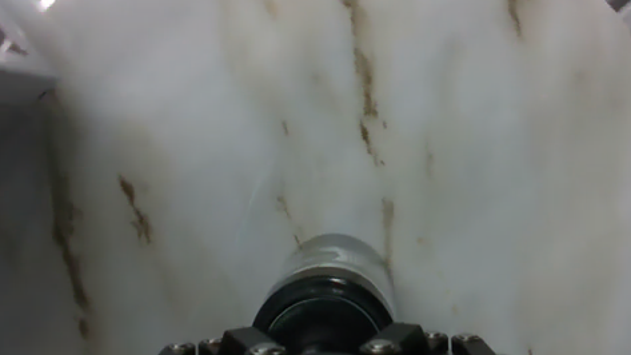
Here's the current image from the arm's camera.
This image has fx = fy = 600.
- Quick one: depth of point (228, 175), in inches?
= 14.1
- Quick one: depth of point (587, 246), in inches?
= 13.6
- Quick one: depth of point (250, 202), in inches?
= 14.1
- Quick one: depth of point (155, 94), in inches?
= 14.1
- Quick one: depth of point (407, 250), in inches?
= 13.9
- Quick one: depth of point (510, 42), in inches?
= 13.4
